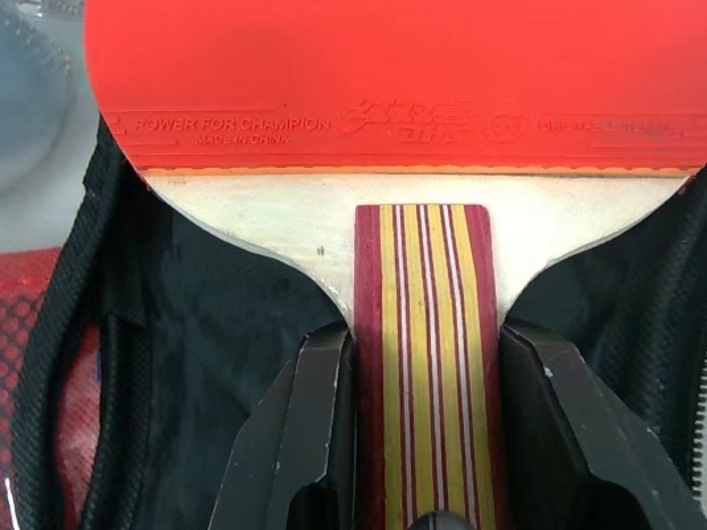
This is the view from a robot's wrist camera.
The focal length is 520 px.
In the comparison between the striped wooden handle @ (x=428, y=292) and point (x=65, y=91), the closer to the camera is the striped wooden handle @ (x=428, y=292).
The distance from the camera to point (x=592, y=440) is 0.061 m.
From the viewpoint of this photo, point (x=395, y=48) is 0.109 m away.
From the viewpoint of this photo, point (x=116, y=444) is 0.121 m away.
